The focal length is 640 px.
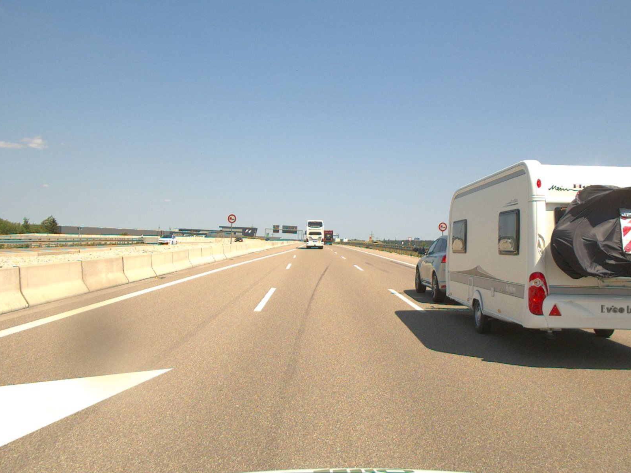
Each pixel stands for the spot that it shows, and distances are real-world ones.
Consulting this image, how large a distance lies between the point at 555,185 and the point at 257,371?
400 cm

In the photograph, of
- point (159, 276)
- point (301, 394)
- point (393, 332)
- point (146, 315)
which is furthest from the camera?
point (159, 276)

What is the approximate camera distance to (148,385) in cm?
656

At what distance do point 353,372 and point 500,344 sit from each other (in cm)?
302

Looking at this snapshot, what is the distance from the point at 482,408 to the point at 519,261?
323 centimetres

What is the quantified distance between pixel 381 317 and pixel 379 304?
2386 mm

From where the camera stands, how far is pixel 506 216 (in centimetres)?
920

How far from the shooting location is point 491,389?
651 cm

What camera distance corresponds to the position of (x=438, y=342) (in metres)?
9.47

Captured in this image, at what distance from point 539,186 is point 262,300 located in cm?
881

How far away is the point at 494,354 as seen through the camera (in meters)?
8.58

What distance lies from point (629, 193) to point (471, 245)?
5.18m

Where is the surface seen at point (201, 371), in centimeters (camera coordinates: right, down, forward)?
(-129, 145, 722)

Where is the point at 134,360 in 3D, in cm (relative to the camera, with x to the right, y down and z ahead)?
(-219, 144, 778)

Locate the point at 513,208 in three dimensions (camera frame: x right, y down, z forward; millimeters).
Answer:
(2779, -373, 8876)

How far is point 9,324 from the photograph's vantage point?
10.6 m

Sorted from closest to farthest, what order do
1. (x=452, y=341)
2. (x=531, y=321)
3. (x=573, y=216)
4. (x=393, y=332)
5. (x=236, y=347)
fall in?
(x=573, y=216), (x=531, y=321), (x=236, y=347), (x=452, y=341), (x=393, y=332)

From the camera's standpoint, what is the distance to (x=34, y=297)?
13.6m

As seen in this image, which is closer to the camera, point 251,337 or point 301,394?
point 301,394

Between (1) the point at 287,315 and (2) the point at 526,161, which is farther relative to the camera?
(1) the point at 287,315

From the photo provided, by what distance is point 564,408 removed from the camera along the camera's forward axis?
5.83 metres

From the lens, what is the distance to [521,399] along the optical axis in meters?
6.14

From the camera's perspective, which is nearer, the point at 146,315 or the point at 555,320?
the point at 555,320
